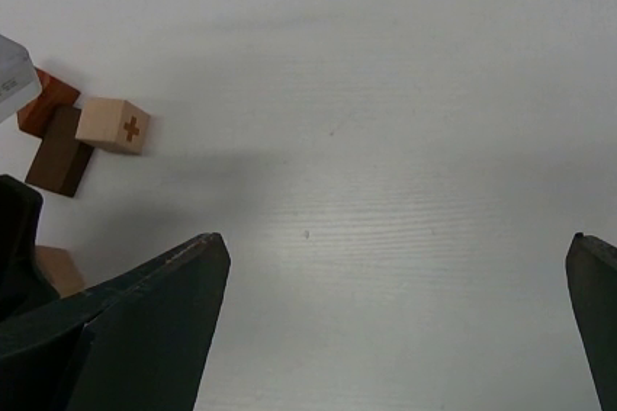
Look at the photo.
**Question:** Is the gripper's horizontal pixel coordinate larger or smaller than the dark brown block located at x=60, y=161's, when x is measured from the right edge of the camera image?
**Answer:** smaller

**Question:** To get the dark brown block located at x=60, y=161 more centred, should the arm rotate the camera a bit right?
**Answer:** no

